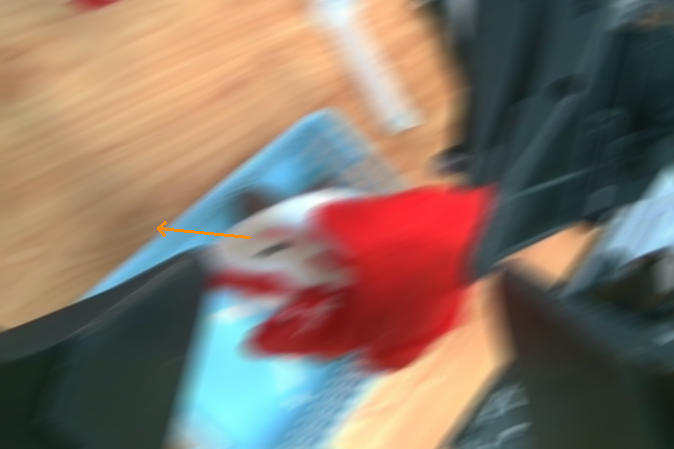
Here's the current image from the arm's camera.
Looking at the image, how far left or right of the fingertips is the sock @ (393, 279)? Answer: 1.4 centimetres to the right.
